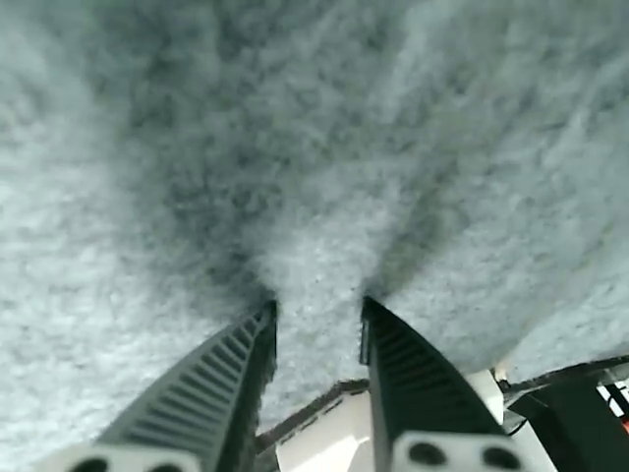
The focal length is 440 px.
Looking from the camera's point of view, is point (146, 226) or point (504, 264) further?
point (504, 264)

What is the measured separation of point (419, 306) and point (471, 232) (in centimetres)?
3.5

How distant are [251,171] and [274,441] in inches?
5.75

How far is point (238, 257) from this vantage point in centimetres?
10.4

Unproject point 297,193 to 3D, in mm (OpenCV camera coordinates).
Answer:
(-3, -10, 94)

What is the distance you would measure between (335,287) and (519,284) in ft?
0.23

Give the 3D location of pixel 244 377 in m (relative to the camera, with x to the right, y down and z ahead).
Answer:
(-0.015, 0.030, 0.096)

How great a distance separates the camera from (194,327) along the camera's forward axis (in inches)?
4.75

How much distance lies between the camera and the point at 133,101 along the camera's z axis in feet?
0.23

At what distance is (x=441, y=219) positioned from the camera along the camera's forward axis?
0.11 metres

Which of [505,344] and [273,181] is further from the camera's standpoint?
[505,344]

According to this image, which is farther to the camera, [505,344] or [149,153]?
[505,344]

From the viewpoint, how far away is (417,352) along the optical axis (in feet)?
0.34

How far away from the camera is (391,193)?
10.2 centimetres

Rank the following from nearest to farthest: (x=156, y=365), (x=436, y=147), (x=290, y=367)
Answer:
(x=436, y=147), (x=156, y=365), (x=290, y=367)

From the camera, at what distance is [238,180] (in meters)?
0.09

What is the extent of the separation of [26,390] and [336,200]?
0.328ft

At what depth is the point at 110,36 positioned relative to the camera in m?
0.06

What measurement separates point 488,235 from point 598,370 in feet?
0.63

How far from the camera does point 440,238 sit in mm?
120

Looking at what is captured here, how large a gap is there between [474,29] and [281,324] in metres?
0.09

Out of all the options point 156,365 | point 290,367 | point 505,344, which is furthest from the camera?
point 505,344

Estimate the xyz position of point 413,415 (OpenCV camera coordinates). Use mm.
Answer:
(19, 34, 85)
